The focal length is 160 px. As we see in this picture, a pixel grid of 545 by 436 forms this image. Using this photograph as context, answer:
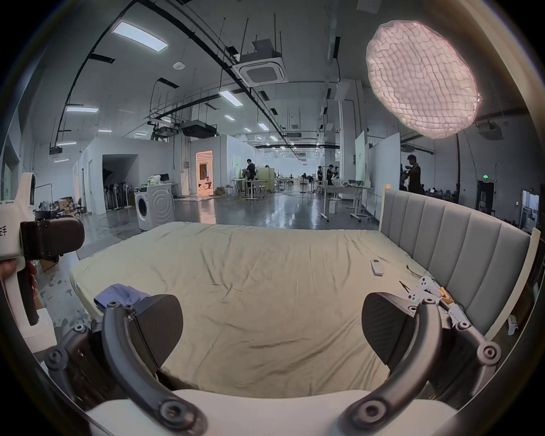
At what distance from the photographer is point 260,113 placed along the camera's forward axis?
6.787m

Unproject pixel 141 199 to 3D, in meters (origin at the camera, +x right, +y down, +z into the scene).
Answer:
(-2.392, -0.340, 2.285)

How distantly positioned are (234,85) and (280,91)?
9.819 ft

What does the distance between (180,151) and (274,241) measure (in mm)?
8147

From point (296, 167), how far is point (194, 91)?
19.956ft

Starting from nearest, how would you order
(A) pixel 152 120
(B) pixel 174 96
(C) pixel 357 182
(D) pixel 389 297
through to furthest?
(D) pixel 389 297, (C) pixel 357 182, (A) pixel 152 120, (B) pixel 174 96

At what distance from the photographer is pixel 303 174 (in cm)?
724.4

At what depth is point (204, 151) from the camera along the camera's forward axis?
7.212 meters

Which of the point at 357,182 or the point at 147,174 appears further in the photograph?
the point at 147,174

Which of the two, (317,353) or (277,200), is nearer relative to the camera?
(317,353)

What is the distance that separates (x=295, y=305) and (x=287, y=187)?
731.6cm

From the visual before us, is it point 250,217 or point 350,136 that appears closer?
point 250,217

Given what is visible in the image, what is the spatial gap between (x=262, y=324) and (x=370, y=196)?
418.9 cm

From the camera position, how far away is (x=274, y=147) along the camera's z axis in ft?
24.444

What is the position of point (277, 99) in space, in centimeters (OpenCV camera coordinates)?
(22.5, -586.0, 657.2)

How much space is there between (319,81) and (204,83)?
4.774 metres

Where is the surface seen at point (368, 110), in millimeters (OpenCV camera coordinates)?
(4299, -4819, 5318)

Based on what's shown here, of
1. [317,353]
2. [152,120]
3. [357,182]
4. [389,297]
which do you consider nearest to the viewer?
[389,297]

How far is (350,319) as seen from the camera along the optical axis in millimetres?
391

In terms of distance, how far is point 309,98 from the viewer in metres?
6.319

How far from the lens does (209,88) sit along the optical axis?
5057 mm

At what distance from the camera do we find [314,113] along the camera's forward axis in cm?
710.2

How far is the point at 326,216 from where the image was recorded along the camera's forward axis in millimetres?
3586
